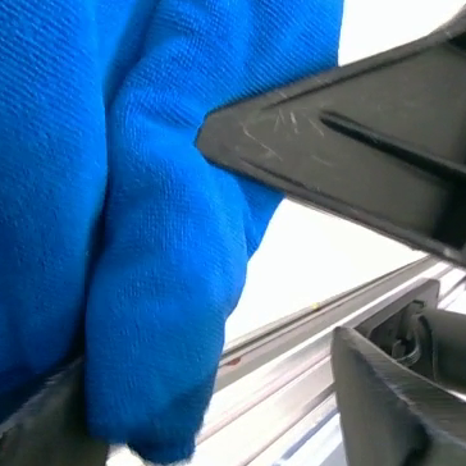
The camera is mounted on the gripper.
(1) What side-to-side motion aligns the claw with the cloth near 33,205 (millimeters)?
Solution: Maybe 35 mm to the left.
